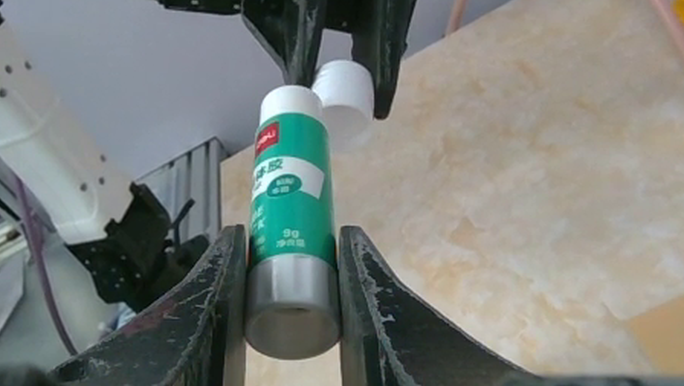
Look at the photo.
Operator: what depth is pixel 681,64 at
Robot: ~58.9 cm
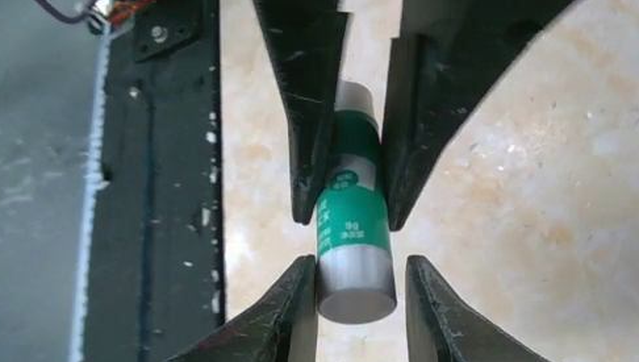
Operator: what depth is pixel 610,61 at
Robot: ~29.7 cm
